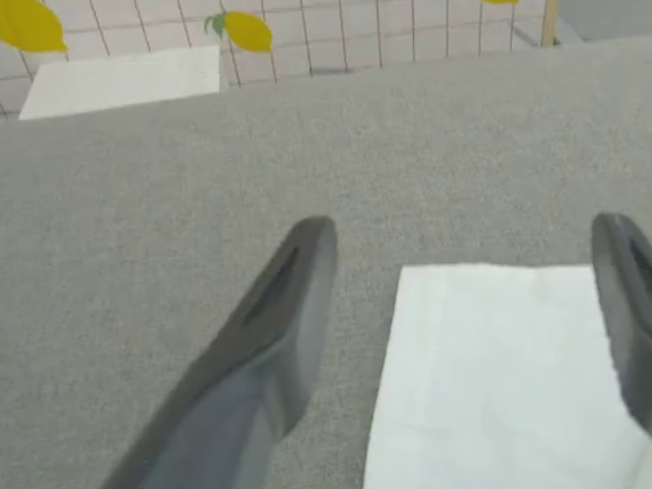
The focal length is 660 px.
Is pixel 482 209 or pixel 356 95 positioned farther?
pixel 356 95

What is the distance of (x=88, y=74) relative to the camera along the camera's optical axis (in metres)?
0.861

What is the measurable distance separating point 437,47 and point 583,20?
0.366 m

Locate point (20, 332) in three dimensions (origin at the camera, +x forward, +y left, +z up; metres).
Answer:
(0.262, 0.110, -0.031)

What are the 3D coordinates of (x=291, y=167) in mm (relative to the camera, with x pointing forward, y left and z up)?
(316, 16, 37)

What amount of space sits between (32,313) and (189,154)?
0.351ft

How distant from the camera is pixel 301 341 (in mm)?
93

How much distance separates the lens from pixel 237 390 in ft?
0.271

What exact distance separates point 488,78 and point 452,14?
1.854 ft

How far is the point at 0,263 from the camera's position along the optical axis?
0.955 feet

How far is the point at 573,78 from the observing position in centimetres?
35.6

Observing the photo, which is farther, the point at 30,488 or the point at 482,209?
the point at 482,209

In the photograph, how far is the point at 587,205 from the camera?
269 millimetres

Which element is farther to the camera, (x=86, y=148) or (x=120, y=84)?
(x=120, y=84)

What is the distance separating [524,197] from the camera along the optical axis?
0.911 ft

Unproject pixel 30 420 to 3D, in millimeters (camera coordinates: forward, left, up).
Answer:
(234, 95, -56)

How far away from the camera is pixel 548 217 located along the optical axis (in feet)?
0.875

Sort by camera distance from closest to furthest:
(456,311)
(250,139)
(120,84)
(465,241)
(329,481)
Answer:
(329,481)
(456,311)
(465,241)
(250,139)
(120,84)

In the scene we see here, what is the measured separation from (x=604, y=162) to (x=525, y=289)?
93 millimetres

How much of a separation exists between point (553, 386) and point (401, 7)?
29.63 inches

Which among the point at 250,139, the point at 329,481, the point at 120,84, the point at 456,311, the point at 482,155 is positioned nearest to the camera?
the point at 329,481

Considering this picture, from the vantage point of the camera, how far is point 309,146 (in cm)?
32.9

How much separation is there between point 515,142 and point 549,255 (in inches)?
3.17
